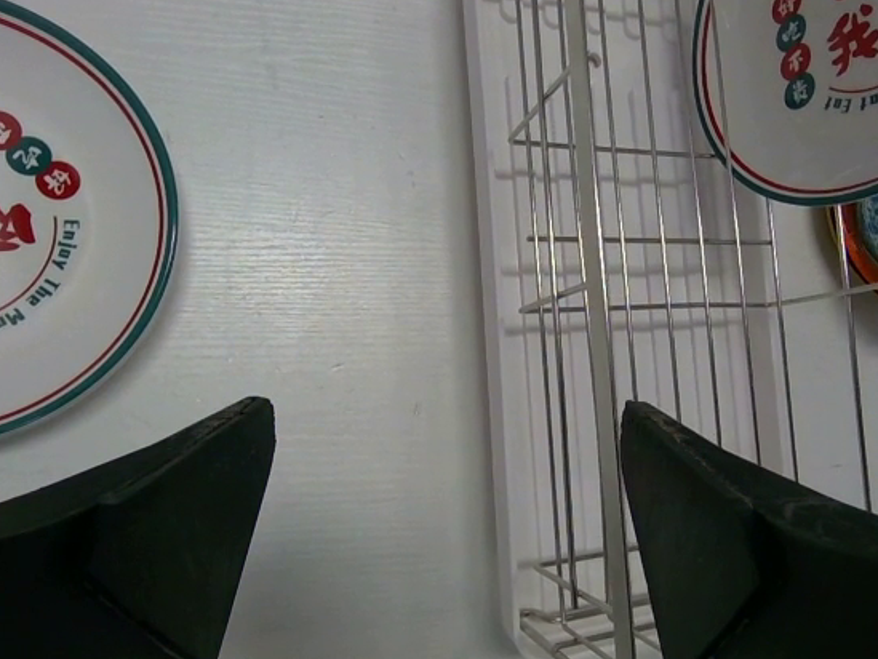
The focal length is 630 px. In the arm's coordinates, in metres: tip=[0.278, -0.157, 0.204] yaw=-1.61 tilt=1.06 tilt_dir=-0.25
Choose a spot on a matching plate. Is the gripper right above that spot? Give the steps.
Matching plate: at (846, 67)
Spot straight below the gripper: (332, 421)
Offset right in the image ~ 0.223 m
Offset up in the image ~ 0.171 m
Image right, in the arm's axes = (cos(yaw), sin(yaw)) = (cos(-1.61), sin(-1.61)) = (-0.039, -0.999)
Image up, in the arm's axes = (-sin(yaw), cos(yaw)) = (0.999, -0.039)
Move = offset right * image right + offset up * image up = 0.223 * (-0.039, -0.999) + 0.171 * (0.999, -0.039) = (0.162, -0.229) m
Goal = tip + move = (0.278, -0.157) + (0.162, -0.229) = (0.440, -0.386) m
Distance to move = sqrt(0.162**2 + (-0.229)**2) = 0.281 m
Lined up (within 0.02 m)? 0.281 >= 0.02, so no
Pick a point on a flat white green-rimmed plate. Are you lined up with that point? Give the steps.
Flat white green-rimmed plate: at (47, 224)
Spot straight below the gripper: (332, 421)
Offset right in the image ~ -0.136 m
Offset up in the image ~ 0.090 m
Image right, in the arm's axes = (cos(yaw), sin(yaw)) = (cos(-1.61), sin(-1.61)) = (-0.039, -0.999)
Image up, in the arm's axes = (-sin(yaw), cos(yaw)) = (0.999, -0.039)
Move = offset right * image right + offset up * image up = -0.136 * (-0.039, -0.999) + 0.090 * (0.999, -0.039) = (0.095, 0.132) m
Goal = tip + move = (0.278, -0.157) + (0.095, 0.132) = (0.373, -0.025) m
Distance to move = sqrt(0.095**2 + 0.132**2) = 0.163 m
Lined up (within 0.02 m)? 0.163 >= 0.02, so no
